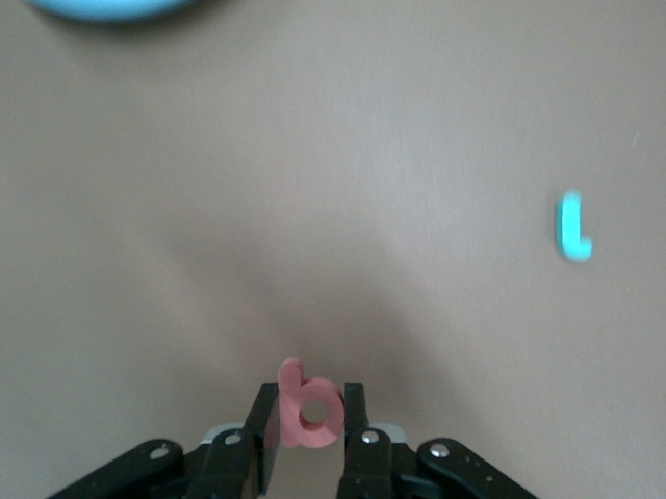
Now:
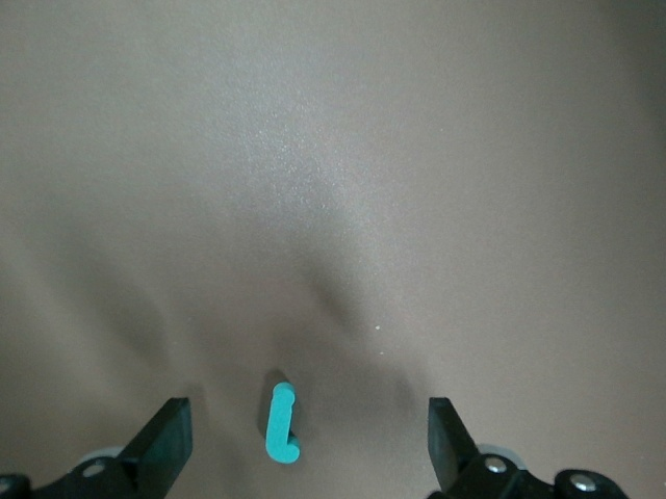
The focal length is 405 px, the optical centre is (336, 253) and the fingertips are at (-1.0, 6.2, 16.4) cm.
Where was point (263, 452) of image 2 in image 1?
[557, 257]
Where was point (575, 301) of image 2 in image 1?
out of view
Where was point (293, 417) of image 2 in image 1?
[581, 219]
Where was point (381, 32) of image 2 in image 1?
out of view
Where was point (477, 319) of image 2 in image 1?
out of view
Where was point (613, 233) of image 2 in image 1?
out of view
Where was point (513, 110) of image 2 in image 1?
out of view
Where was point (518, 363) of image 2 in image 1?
out of view
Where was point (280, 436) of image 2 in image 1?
[575, 234]
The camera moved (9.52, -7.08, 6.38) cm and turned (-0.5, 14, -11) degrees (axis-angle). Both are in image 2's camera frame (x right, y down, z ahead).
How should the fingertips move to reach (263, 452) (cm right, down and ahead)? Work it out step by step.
Same point in image 1: (557, 257)
Lens distortion: small
Without the rotation = (557, 257) rotated by (0.5, -14, 11) degrees = (438, 283)
Parallax in x = 438 - 263 = 175 px
Pixels from centre = 438 - 336 = 102 px
Depth = (focal length · move right - pixels from centre · move ahead) / parallax = (405 · 9.52 - 102 · 6.38) / 175 = (3855.6 - 650.76) / 175 = 3204.84 / 175 = 18.3 cm
Right of the camera = (x - centre x) · depth / focal length = (263 - 336) · 18.3 / 405 = -3.3 cm
Down from the camera = (y - centre y) · depth / focal length = (452 - 253) · 18.3 / 405 = 9.0 cm
From the fingertips = (right, down, depth) - fingertips = (-3.3, 9.0, 18.3) - (-1.0, 6.2, 16.4) = (-2.3, 2.8, 1.9) cm
Would the fingertips close on that exact spot? no
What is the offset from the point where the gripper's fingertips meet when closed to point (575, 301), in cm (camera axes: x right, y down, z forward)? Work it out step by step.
Same point in image 1: out of view, so can't triangulate
Depth by eye ≈ 19.3 cm
Right of the camera ≈ 11.6 cm
Down from the camera ≈ 2.3 cm
From the fingertips = (right, down, depth) - fingertips = (11.6, 2.3, 19.3) - (-1.0, 6.2, 16.4) = (12.6, -3.9, 2.9) cm
Would the fingertips close on that exact spot? no
